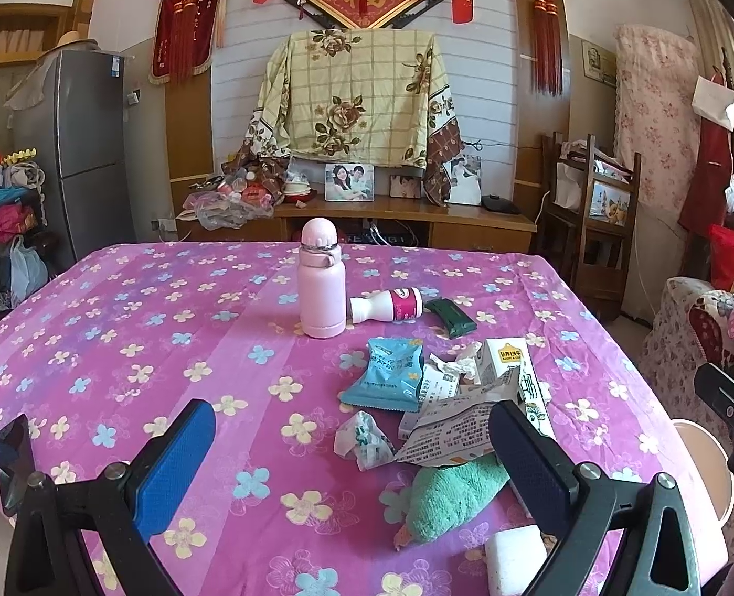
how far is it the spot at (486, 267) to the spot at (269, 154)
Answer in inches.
48.3 inches
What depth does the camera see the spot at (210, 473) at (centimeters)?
25.1 centimeters
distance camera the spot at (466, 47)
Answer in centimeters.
130.4 centimeters
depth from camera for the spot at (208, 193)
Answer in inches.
54.9 inches
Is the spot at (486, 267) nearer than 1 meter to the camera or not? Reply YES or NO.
YES
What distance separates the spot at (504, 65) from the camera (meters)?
1.335 meters
